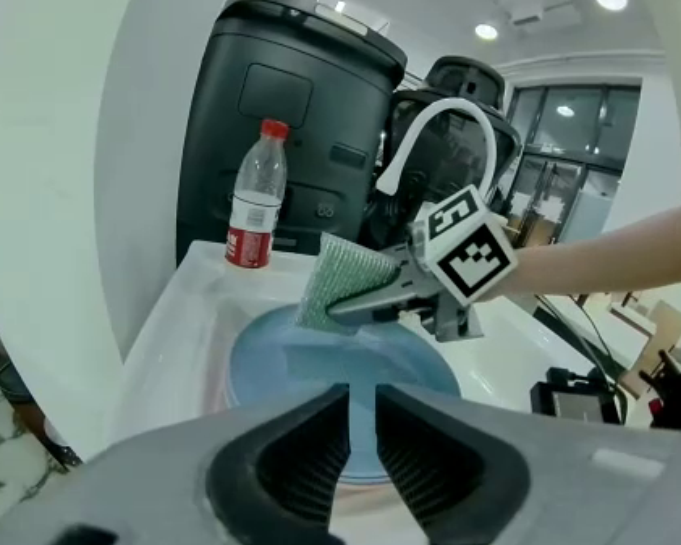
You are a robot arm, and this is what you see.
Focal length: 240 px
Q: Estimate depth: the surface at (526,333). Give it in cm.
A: 44.4 cm
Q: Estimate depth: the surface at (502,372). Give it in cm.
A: 35.9 cm
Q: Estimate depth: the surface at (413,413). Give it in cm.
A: 8.1 cm
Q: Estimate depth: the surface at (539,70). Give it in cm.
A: 355.0 cm
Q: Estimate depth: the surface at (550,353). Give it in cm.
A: 38.8 cm
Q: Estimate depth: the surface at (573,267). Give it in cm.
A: 17.9 cm
